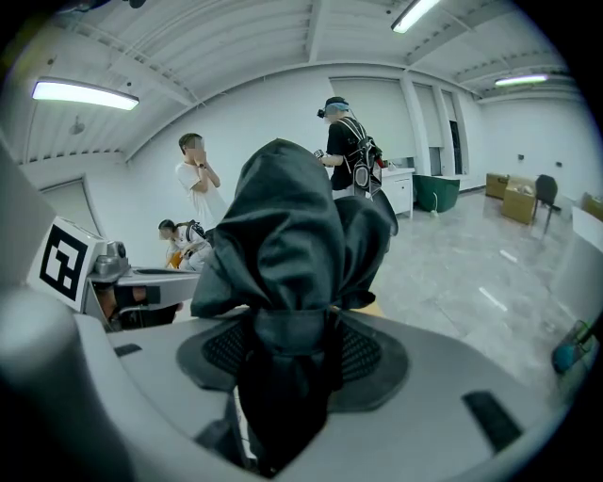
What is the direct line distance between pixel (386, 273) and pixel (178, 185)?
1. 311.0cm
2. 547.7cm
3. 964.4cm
1
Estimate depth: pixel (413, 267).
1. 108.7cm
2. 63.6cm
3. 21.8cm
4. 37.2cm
1
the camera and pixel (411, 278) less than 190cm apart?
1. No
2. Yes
2
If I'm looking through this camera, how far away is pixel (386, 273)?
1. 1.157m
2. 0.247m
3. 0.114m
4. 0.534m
1
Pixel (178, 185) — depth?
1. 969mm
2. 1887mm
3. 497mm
2
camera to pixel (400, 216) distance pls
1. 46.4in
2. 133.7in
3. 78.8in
3
